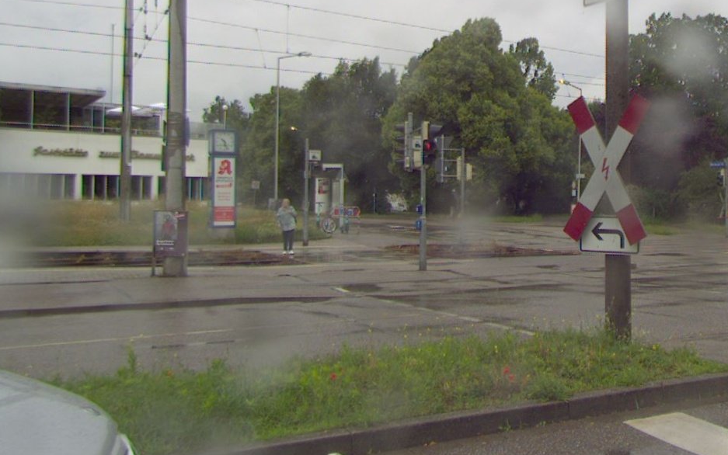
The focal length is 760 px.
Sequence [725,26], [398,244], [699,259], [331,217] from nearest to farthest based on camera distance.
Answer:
1. [699,259]
2. [398,244]
3. [331,217]
4. [725,26]

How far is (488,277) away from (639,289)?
1.31 metres

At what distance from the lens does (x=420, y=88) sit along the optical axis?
59.7m

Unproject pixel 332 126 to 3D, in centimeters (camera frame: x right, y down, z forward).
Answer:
(-290, -959, 7688)

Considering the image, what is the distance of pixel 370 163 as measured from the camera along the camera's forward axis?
77.9 meters

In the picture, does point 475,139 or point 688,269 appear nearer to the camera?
point 688,269

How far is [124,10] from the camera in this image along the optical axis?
28728 millimetres

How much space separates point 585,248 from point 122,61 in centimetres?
2503

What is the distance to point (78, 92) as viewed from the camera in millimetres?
51597

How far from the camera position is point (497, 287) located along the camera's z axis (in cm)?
658

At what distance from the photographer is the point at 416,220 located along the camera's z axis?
17656 millimetres

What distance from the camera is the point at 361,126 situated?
253 ft

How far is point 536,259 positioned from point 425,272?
31.3 feet

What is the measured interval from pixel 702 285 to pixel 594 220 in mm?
1062

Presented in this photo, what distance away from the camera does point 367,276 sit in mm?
15788

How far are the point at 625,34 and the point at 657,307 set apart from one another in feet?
249

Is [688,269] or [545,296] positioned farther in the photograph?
[545,296]

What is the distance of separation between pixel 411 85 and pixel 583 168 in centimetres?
5476

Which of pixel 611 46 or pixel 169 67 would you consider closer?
pixel 169 67

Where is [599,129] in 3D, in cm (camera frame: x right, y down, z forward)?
(207, -83, 650)

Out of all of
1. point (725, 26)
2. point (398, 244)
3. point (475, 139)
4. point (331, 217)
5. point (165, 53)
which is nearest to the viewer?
point (165, 53)

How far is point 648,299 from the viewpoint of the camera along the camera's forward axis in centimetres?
626

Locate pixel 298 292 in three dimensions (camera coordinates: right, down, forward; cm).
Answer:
(-107, 106, 1372)
